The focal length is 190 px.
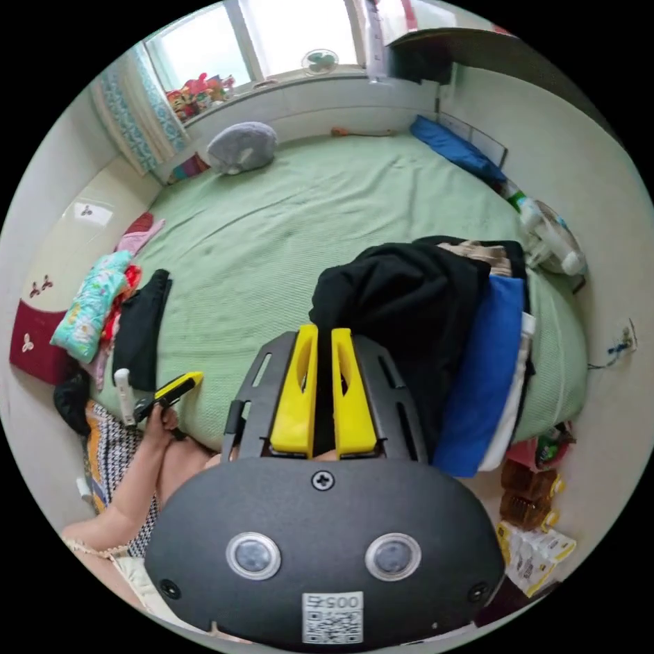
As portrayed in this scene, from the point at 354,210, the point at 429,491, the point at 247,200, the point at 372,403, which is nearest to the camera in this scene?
the point at 429,491

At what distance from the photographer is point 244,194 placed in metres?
0.667

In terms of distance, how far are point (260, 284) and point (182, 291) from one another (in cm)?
28.2

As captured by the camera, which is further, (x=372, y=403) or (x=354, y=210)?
(x=354, y=210)

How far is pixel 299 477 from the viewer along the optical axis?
0.044 metres

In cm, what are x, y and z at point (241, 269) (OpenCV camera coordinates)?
(-22.6, -15.3, 47.5)

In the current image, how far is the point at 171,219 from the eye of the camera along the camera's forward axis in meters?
0.739

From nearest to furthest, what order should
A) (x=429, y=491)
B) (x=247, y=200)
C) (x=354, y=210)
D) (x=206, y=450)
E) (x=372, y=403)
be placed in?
(x=429, y=491) < (x=372, y=403) < (x=206, y=450) < (x=354, y=210) < (x=247, y=200)

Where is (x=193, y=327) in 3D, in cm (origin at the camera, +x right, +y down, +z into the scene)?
(-34.9, -0.2, 43.8)

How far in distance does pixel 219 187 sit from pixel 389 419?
1.171m

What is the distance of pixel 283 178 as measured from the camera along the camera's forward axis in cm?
66.9

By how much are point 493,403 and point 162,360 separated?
2.378 feet

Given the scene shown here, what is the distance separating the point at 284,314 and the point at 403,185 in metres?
0.570

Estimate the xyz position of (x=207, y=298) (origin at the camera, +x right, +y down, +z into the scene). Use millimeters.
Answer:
(-319, -77, 461)

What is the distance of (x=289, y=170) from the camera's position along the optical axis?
695 mm

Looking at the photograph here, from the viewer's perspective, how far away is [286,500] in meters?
0.038

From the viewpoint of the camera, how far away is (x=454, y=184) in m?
0.500

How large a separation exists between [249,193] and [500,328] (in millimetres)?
912

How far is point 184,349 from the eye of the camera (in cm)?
42.1

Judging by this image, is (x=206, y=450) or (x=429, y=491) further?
(x=206, y=450)

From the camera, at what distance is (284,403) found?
0.071m

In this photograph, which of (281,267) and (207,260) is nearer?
(281,267)

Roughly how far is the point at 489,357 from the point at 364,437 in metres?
0.242
